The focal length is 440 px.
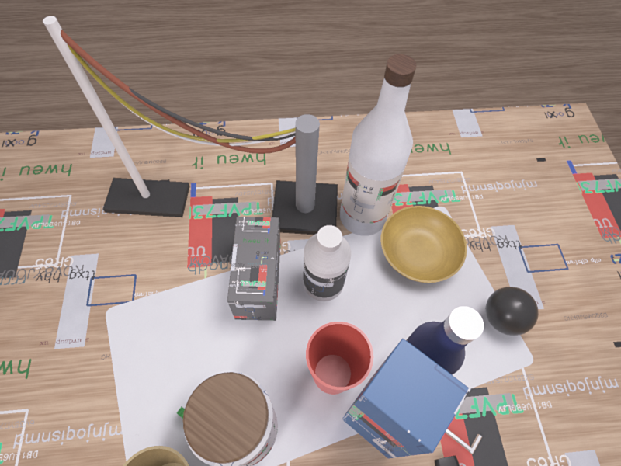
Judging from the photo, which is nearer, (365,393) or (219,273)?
(365,393)

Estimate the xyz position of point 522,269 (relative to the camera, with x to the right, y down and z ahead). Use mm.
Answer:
(326, 57, 672)

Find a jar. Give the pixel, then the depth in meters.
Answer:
(230, 421), 0.421 meters

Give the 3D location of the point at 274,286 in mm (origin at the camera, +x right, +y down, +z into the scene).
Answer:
(-47, 69, 564)

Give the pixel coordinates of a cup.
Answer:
[338, 356]

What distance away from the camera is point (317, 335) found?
0.515 meters

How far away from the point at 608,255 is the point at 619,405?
8.94 inches

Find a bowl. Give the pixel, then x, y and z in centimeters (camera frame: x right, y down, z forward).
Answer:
(423, 244), at (17.6, 1.8, 68.4)

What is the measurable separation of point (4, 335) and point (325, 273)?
454 mm

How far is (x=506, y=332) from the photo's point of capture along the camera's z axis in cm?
58.8

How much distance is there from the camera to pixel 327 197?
0.708 meters

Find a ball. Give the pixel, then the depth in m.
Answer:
(511, 311), 0.574 m

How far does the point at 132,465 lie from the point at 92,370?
161 mm

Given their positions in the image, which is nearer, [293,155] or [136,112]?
[136,112]

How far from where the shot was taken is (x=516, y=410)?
1.885 feet

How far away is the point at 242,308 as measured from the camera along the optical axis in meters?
0.579

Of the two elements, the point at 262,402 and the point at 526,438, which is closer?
the point at 262,402

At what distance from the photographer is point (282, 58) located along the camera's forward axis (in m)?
1.817

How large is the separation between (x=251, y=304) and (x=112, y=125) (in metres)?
0.289

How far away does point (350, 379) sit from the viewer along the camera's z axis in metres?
0.579

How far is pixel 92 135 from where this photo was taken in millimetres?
776
